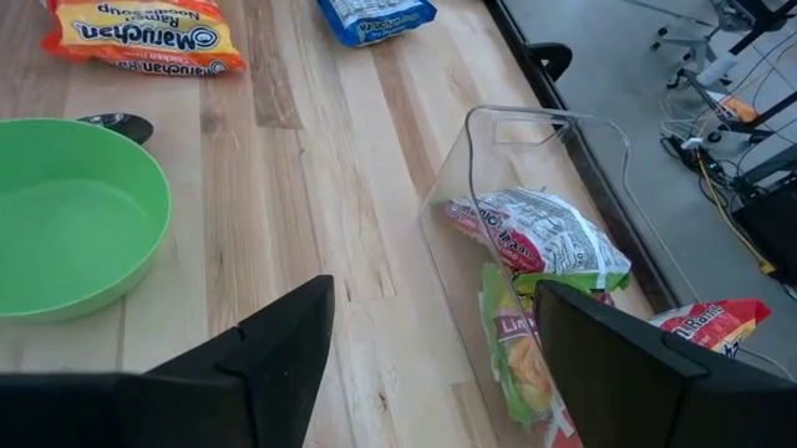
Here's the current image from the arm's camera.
Q1. Can you tell me the distance from the gripper's fingers to the blue packet (centimetres)? Just the number.
A1. 40

Q2. Tell the distance of the fingers tips to the bowl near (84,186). Give it in centimetres. Just the number.
A2. 27

